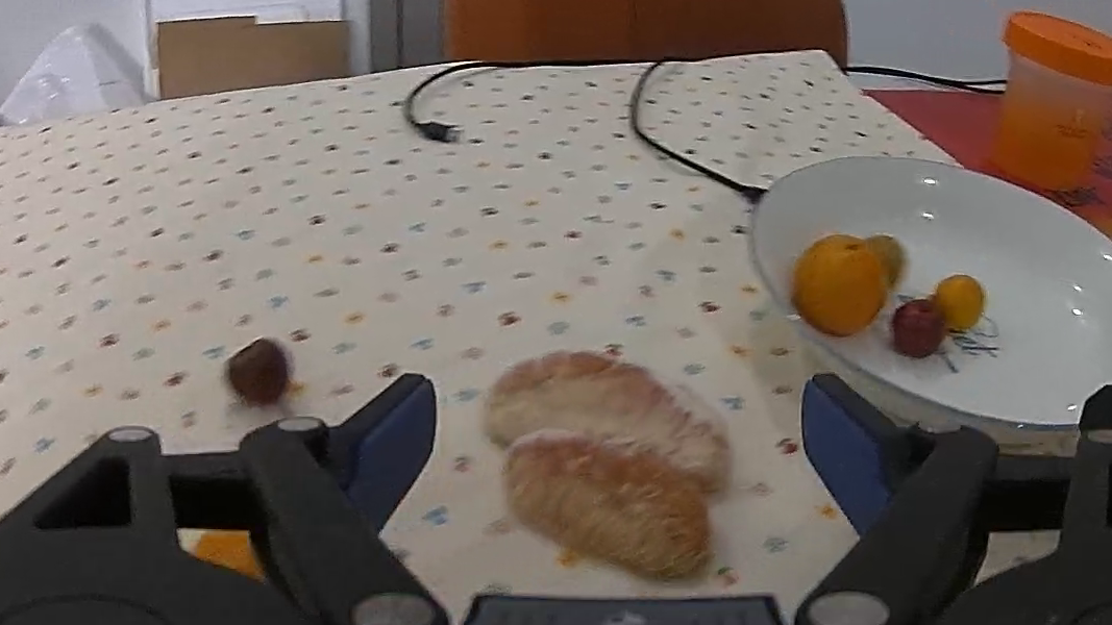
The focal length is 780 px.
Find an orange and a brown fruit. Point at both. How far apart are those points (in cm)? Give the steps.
Orange: pixel (841, 286), depth ~ 30.2 cm
Brown fruit: pixel (256, 371), depth ~ 25.0 cm
Difference in the image plane ~ 21.9 cm
Depth difference = 30.2 - 25.0 = 5.2 cm
Total distance = sqrt(difference in the image plane**2 + depth difference**2) = sqrt(21.9**2 + 5.2**2) = 22.5 cm
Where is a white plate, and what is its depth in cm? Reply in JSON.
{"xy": [1073, 319], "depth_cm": 32.8}
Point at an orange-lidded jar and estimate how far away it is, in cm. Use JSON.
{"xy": [1067, 74], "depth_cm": 44.1}
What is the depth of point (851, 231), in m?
0.369
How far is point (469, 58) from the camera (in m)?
0.577
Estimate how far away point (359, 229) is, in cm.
36.4
